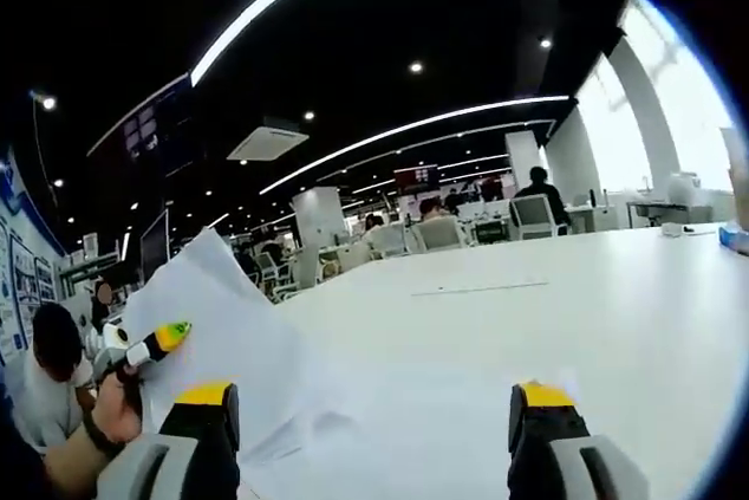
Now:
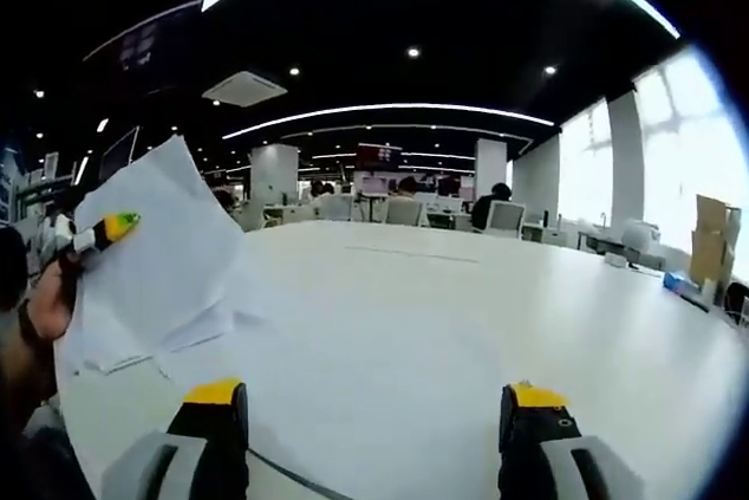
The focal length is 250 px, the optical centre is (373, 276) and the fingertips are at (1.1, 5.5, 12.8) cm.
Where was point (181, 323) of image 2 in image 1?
[262, 438]
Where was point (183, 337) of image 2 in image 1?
[268, 452]
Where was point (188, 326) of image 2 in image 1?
[270, 441]
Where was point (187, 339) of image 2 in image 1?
[271, 454]
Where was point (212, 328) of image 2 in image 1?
[293, 440]
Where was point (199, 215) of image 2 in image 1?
[251, 314]
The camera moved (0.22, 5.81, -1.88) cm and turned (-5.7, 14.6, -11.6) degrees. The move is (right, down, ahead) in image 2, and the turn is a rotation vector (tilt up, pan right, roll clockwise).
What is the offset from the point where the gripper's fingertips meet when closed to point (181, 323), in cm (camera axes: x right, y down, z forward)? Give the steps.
Same point in image 1: (262, 438)
Lens distortion: too large to triangulate
Depth ~ 15.8 cm
Right of the camera ~ -15.9 cm
Down from the camera ~ 3.9 cm
From the fingertips = (right, down, depth) - fingertips = (-15.9, 3.9, 15.8) - (1.1, 5.5, 12.8) = (-17.0, -1.6, 3.0) cm
Would closing now pinch that exact spot? no
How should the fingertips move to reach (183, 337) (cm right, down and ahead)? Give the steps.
Same point in image 1: (268, 452)
Lens distortion: too large to triangulate
Depth ~ 15.7 cm
Right of the camera ~ -15.7 cm
Down from the camera ~ 5.0 cm
From the fingertips = (right, down, depth) - fingertips = (-15.7, 5.0, 15.7) - (1.1, 5.5, 12.8) = (-16.8, -0.5, 2.9) cm
Would closing now pinch that exact spot? no
